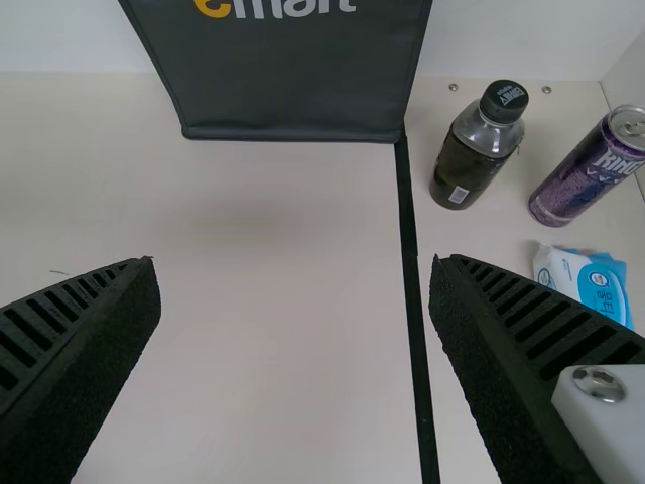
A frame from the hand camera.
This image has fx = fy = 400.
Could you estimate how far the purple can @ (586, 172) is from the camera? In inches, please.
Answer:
15.9 in.
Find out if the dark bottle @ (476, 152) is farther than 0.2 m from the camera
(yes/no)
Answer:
Yes.
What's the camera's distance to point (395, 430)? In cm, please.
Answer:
39.4 cm.
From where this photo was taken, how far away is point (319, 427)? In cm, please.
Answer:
39.5 cm.
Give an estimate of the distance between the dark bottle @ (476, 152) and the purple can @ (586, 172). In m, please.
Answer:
0.117 m.
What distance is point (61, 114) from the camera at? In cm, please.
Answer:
56.6 cm.
